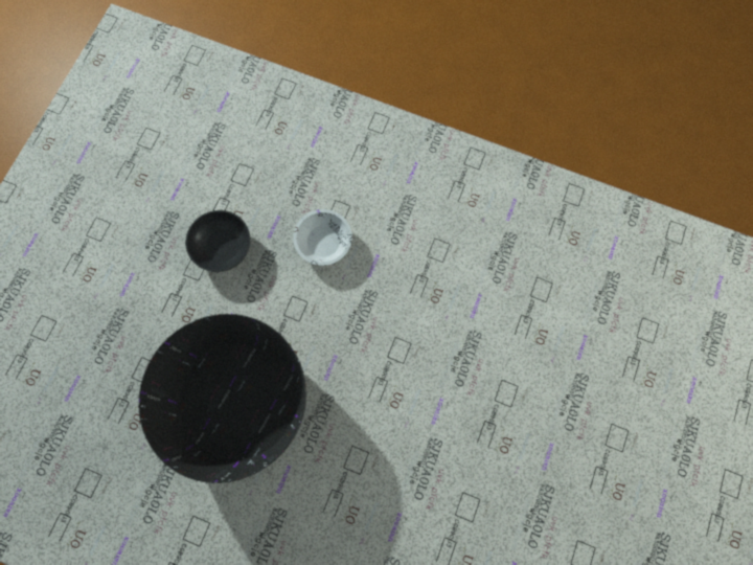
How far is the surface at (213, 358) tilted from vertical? 90°
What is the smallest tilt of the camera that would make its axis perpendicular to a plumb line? 76°
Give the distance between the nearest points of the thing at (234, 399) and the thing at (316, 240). 4.4 inches
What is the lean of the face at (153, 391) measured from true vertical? 9°
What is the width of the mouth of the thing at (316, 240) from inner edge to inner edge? 2.8 inches
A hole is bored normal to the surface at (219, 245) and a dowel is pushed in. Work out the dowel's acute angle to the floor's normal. 0°
